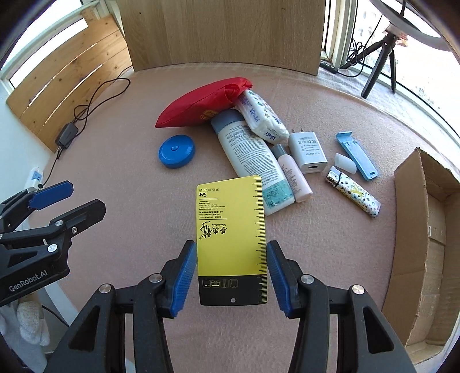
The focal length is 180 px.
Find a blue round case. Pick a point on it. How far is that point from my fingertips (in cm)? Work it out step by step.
Where the fingertips would meet: at (232, 248), depth ≈ 12.9 cm
Blue round case: at (176, 155), depth ≈ 21.2 cm
Ahead = object depth - fingertip depth = 21.2 - 12.9 = 8.3 cm
Right of the fingertips ≈ -7.0 cm
Down from the fingertips ≈ -9.2 cm
Distance = √(ahead² + right² + down²) = √(8.3² + (-7.0)² + (-9.2)²) = 14.2 cm
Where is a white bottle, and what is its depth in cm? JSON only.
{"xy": [250, 161], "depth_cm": 18.0}
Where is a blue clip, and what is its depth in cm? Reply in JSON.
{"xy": [356, 156], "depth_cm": 18.6}
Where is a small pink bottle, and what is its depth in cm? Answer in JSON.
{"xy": [293, 178], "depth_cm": 17.5}
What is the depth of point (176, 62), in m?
0.364
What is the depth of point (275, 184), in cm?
17.1
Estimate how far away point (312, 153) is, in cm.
17.9
